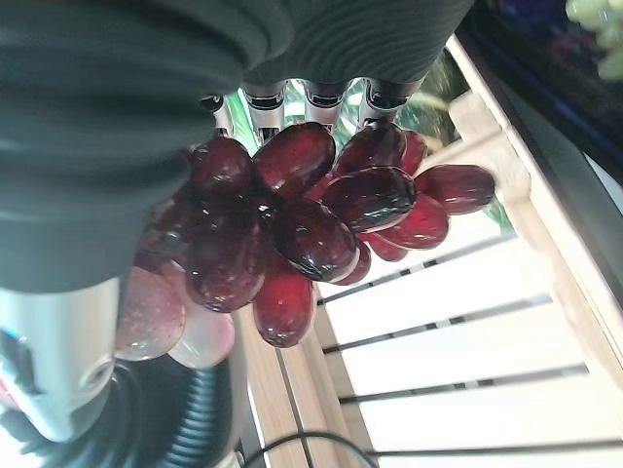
> Figure out the depth difference between the spot at pixel 332,384 and the closer spot at pixel 154,344
Give it in centimeters. Return JSON.
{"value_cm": 42.4}
> Would you say the spot at pixel 483,349 is behind the spot at pixel 173,300, depth-wise, from the camera's view? Return JSON.
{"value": true}
> Depth estimate for the spot at pixel 387,220, please. Give it in centimeters. Return JSON.
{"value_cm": 8.3}
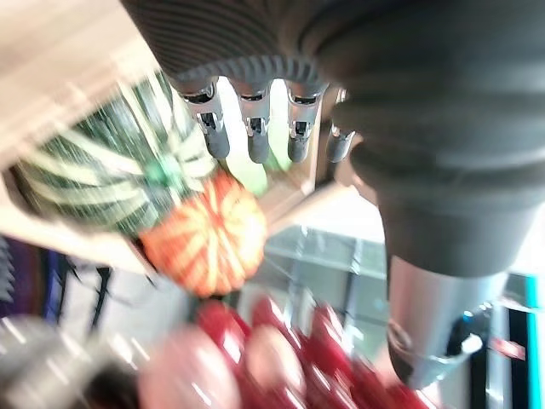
> Figure out the depth difference between the spot at pixel 103,117 and the closer spot at pixel 350,391
Give it in centimeters. Return JSON.
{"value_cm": 11.5}
> Would you say the spot at pixel 163,207 is behind the spot at pixel 475,318, depth-wise, from the camera's view? Return JSON.
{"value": true}
> Depth estimate for the spot at pixel 107,221, please. Give it in centimeters. Return JSON.
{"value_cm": 29.5}
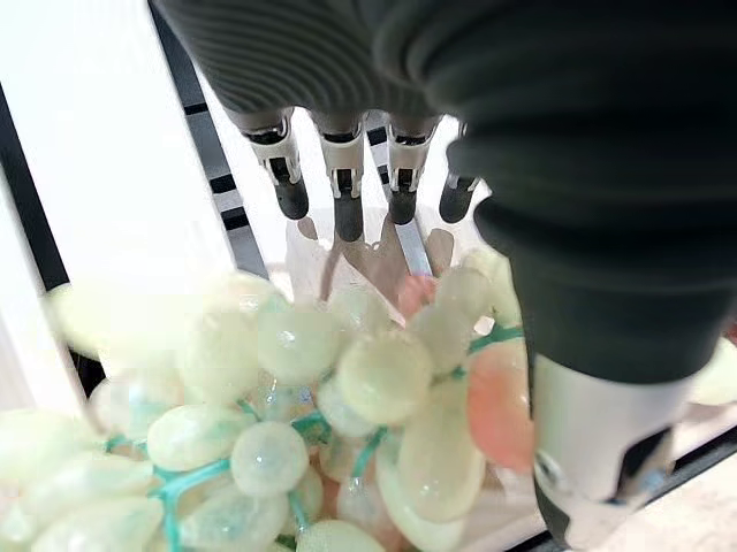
> Figure out the depth difference between the spot at pixel 115,58 and the closer spot at pixel 565,150
Give it in centimeters. Return JSON.
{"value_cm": 11.1}
> Would you say the spot at pixel 675,268 is behind the spot at pixel 101,316, depth-wise, from the camera's view? Return JSON.
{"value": false}
> Depth estimate for the spot at pixel 227,510, please. Give it in centimeters. Return JSON.
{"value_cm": 8.0}
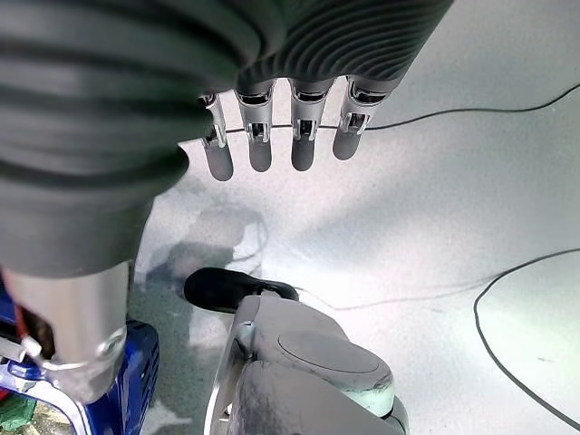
> Would you say the spot at pixel 207,275 is behind the spot at pixel 530,169, depth-wise, from the camera's view? Return JSON.
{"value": false}
> Depth estimate for the spot at pixel 494,40, please. Give it in centimeters. Return JSON.
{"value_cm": 61.1}
